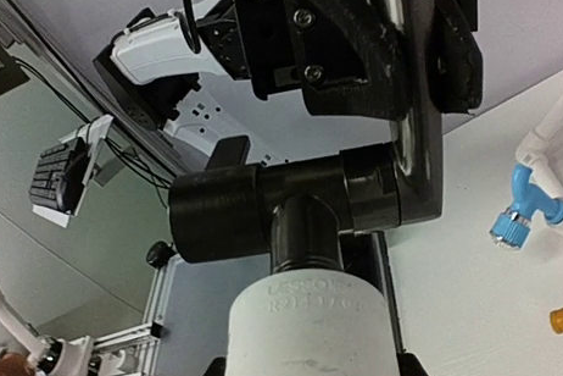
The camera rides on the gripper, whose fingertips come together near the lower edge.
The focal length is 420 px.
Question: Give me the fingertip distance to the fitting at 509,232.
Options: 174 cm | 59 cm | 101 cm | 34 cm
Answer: 34 cm

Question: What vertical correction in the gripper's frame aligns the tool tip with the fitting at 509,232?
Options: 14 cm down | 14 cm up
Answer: 14 cm down

